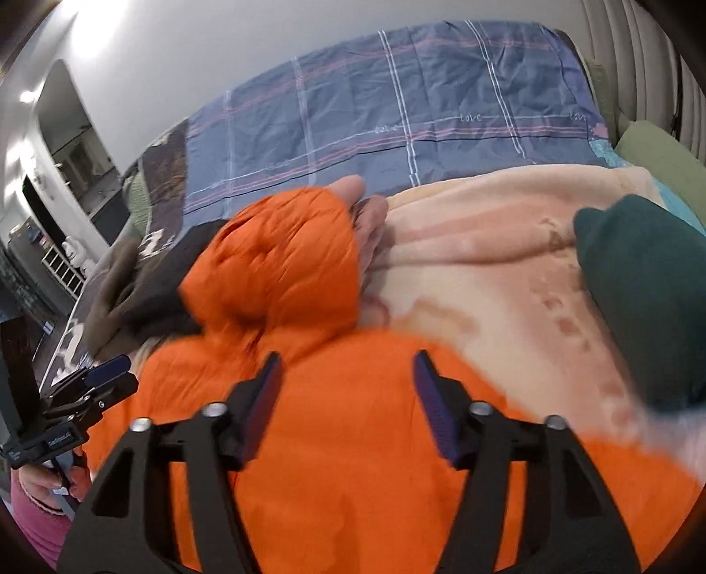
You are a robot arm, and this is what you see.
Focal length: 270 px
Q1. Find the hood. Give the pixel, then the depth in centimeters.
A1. column 274, row 264, 25 cm

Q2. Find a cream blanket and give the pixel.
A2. column 507, row 274

